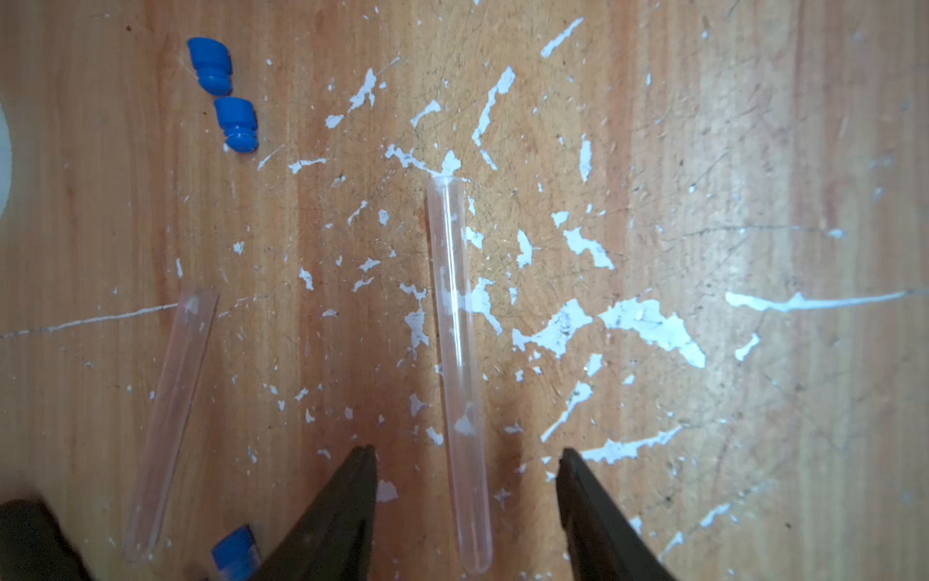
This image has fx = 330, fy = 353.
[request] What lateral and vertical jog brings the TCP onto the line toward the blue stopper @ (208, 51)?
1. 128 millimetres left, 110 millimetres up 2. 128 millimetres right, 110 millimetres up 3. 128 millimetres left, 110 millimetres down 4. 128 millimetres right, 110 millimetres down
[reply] 1.
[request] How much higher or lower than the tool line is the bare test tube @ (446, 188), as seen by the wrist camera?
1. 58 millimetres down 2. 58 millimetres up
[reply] 2.
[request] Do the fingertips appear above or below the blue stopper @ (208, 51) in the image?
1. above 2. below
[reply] 2.
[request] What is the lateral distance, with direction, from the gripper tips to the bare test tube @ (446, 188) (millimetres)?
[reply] 10 millimetres left
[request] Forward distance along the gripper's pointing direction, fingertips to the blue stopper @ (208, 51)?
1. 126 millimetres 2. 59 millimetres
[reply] 1.
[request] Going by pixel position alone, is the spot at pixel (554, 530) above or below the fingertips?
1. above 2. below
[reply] 2.
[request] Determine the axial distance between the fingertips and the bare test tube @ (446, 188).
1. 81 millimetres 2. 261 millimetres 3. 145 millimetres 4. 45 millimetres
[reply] 1.
